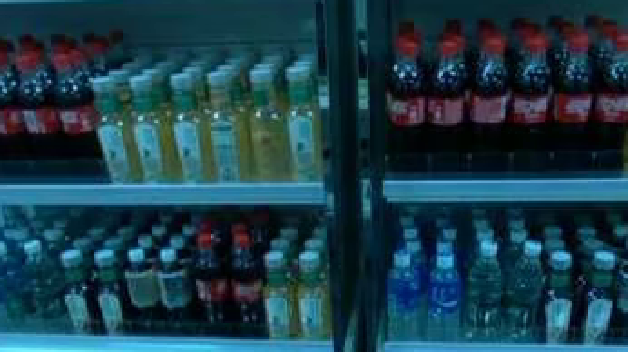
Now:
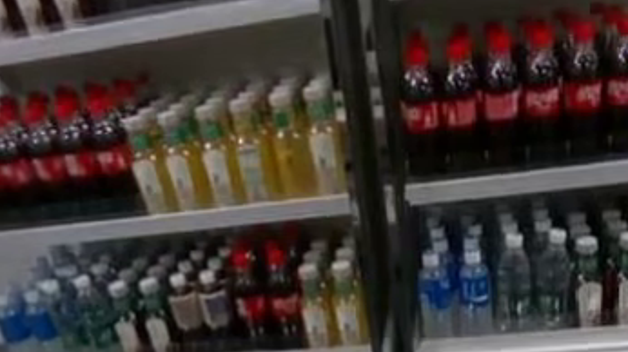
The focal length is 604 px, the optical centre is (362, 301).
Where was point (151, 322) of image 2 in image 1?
[104, 295]
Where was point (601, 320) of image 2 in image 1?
[567, 337]
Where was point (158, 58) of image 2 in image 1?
[136, 19]
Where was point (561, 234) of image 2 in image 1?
[536, 247]
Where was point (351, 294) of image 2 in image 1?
[317, 287]
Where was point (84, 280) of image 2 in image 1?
[35, 245]
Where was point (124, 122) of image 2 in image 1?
[92, 82]
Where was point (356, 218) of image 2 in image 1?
[330, 209]
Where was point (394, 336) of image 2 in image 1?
[358, 334]
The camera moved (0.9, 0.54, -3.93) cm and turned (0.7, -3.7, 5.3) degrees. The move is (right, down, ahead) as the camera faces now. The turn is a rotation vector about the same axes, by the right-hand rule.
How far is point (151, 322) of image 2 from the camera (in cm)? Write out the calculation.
Same point in image 1: (104, 295)
Lens distortion: small
Without the rotation = (104, 295) rotated by (-0.7, 3.7, -5.3) degrees = (150, 324)
Disparity in y = 324 - 322 = 2 px, too small to triangulate
Depth by eye ≈ 131.4 cm
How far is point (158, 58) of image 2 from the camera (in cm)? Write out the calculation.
Same point in image 1: (136, 19)
Lens distortion: small
Without the rotation = (136, 19) rotated by (-0.7, 3.7, -5.3) degrees = (157, 54)
Disparity in y = 54 - 58 = -4 px, too small to triangulate
Depth by eye ≈ 137.9 cm
